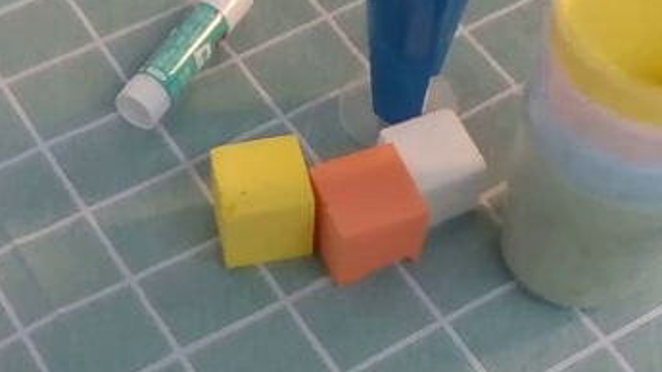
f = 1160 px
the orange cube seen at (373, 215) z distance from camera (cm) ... 44
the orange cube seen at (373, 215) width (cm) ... 4
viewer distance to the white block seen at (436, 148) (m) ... 0.46
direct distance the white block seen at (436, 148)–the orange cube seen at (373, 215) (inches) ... 2
